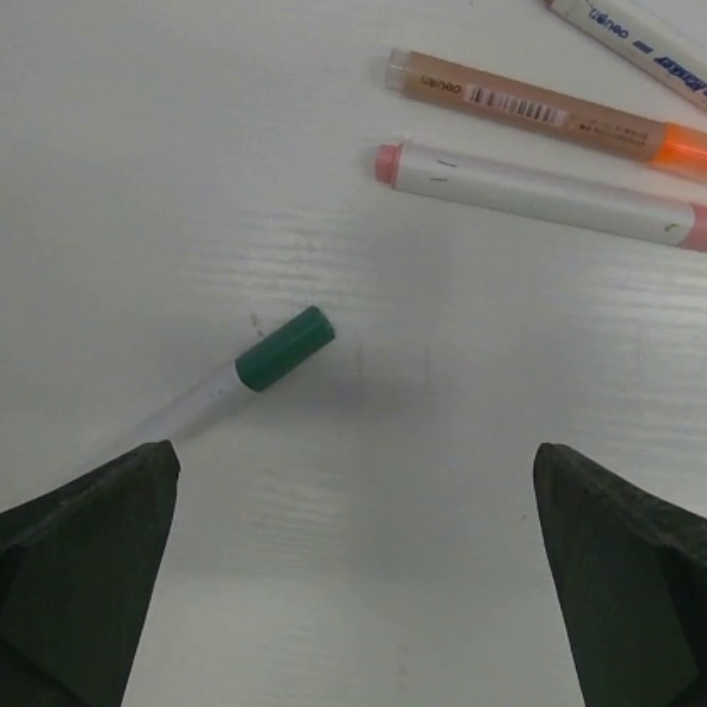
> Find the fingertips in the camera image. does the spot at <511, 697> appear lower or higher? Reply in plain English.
In the camera image, the spot at <511, 697> appears lower than the fingertips.
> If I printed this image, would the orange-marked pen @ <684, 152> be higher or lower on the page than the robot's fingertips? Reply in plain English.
In the image, the orange-marked pen @ <684, 152> appears higher than the robot's fingertips.
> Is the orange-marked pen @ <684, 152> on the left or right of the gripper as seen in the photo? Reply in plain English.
I'm going with right.
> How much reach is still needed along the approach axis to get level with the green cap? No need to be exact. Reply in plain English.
Estimated 5 cm.
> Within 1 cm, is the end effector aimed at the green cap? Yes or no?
No.
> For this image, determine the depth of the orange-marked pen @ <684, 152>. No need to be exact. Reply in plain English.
Its depth is about 19 cm.
